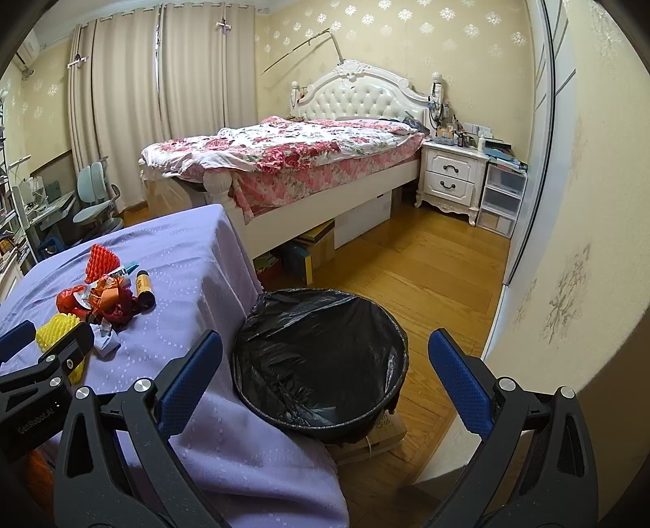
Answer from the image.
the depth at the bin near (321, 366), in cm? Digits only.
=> 41.6
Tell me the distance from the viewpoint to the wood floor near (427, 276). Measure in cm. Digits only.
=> 122.3
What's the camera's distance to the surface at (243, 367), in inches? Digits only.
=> 13.7
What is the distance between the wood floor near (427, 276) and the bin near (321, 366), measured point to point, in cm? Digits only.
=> 97.1
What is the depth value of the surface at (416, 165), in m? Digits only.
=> 1.782
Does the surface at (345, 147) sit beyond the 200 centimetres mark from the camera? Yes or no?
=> no
